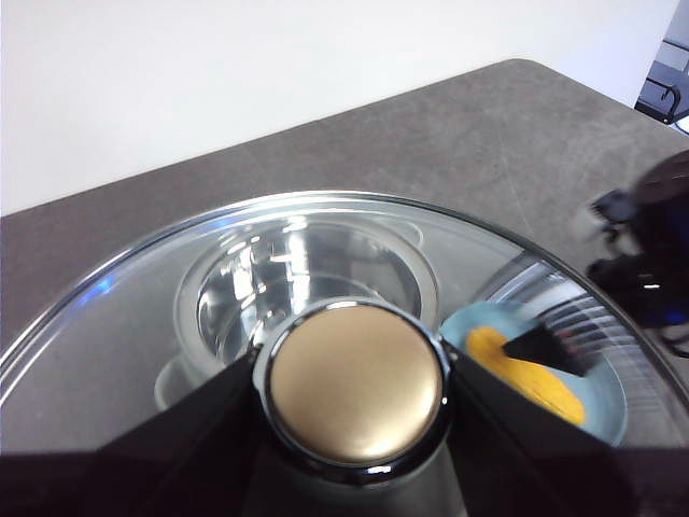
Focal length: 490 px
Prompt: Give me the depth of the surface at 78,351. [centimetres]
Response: 16.7 centimetres

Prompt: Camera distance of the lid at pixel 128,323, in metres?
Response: 0.172 metres

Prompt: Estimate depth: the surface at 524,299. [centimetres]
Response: 19.4 centimetres

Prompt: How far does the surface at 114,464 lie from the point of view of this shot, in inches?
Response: 2.5 inches

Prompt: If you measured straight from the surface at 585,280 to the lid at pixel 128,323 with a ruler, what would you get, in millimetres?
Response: 168 millimetres

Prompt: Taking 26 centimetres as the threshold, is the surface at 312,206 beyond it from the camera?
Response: no

